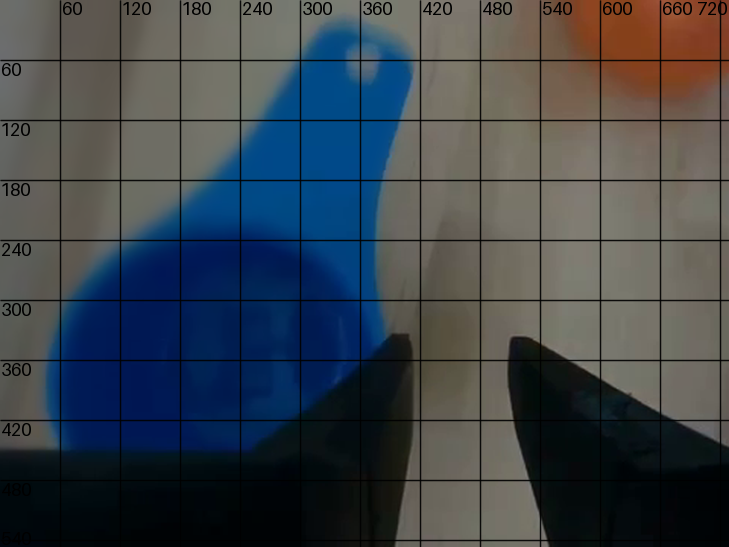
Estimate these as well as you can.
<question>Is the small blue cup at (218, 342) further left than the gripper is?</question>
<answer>Yes</answer>
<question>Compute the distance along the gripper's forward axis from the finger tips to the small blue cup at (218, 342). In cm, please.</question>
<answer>3.8 centimetres along the approach axis.</answer>
